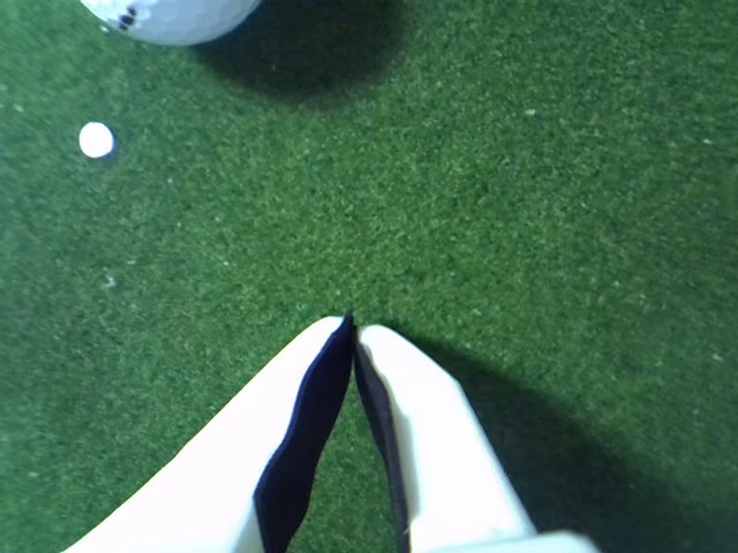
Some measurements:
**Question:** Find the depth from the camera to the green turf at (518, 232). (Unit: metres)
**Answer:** 0.111m

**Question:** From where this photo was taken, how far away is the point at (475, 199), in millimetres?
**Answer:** 111mm

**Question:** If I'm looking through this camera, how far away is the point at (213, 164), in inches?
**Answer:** 4.7in

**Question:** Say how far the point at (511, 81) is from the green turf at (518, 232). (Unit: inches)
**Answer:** 1.6in

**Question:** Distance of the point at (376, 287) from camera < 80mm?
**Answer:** no

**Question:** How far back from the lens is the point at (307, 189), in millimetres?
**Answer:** 116mm

